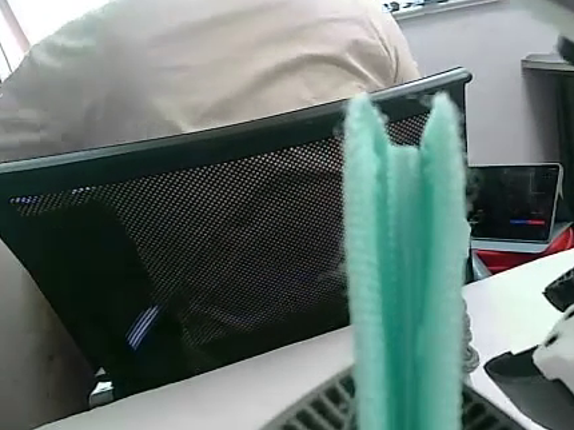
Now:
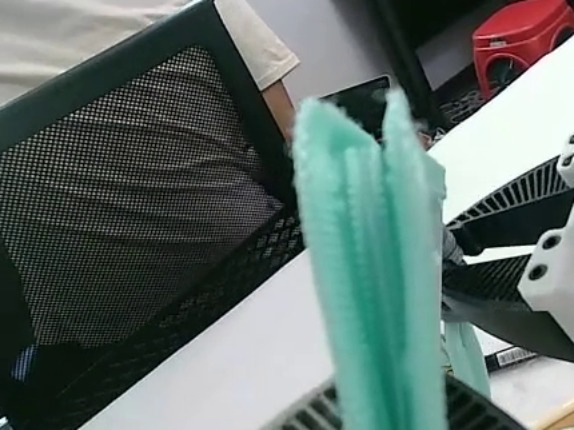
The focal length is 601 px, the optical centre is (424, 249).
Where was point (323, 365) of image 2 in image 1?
hidden
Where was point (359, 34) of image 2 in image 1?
[540, 123]
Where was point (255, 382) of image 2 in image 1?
hidden
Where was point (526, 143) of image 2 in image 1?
out of view
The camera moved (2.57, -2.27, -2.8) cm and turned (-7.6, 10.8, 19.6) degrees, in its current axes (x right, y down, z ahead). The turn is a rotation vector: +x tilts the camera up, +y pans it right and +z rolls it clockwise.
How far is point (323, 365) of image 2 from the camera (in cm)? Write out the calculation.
Match in image 1: hidden, so can't triangulate
Depth by eye ≈ 41.0 cm
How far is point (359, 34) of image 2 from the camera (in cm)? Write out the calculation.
Match in image 1: (540, 123)
Lens distortion: small
Corrected for the turn = (540, 123) rotated by (7.6, -10.8, -19.6) degrees = (366, 27)
Disparity in x = 366 - 359 = 7 px, too small to triangulate
Depth by eye ≈ 239.2 cm
